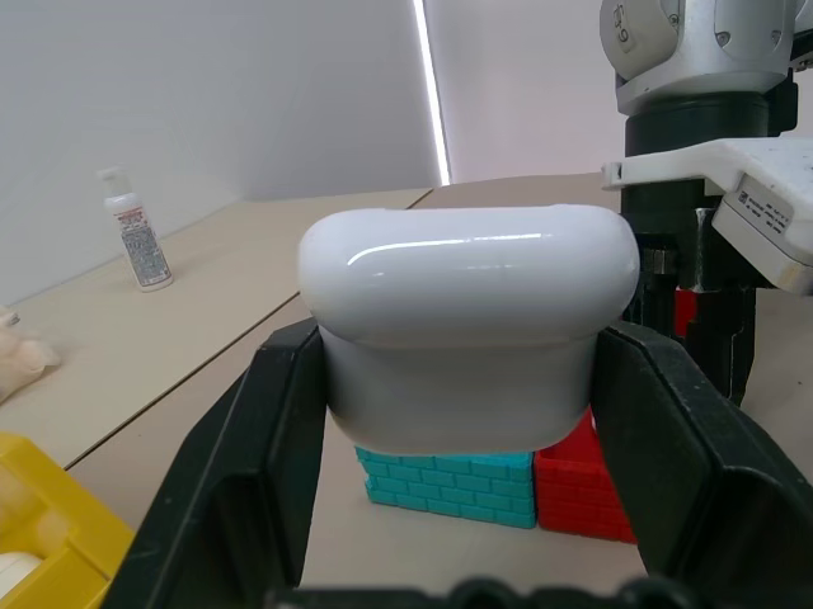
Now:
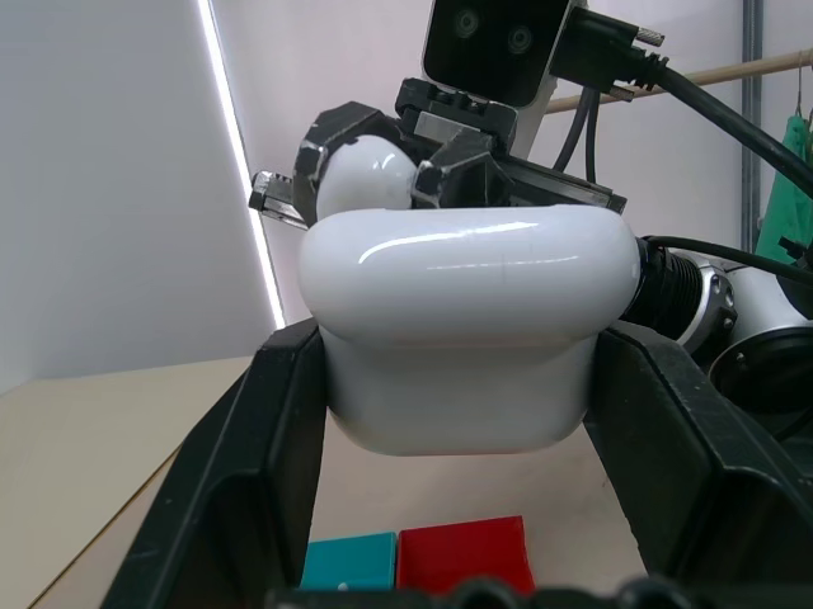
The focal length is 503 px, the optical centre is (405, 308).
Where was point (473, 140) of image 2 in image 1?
out of view
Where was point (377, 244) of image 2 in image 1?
moved
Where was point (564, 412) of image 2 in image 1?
on the gripper
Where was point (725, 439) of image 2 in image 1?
on the gripper
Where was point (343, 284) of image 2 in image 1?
moved
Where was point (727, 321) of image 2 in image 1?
out of view
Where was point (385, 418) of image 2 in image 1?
moved
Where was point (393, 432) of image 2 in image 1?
moved
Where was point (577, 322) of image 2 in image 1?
on the gripper
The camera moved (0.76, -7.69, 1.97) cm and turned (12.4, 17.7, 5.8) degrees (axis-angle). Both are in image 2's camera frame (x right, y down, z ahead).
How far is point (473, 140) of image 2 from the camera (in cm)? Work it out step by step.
In image 1: out of view, so can't triangulate
Depth ≈ 14.1 cm
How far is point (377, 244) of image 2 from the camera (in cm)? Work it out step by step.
In image 1: it moved, so can't triangulate
Depth ≈ 7.3 cm
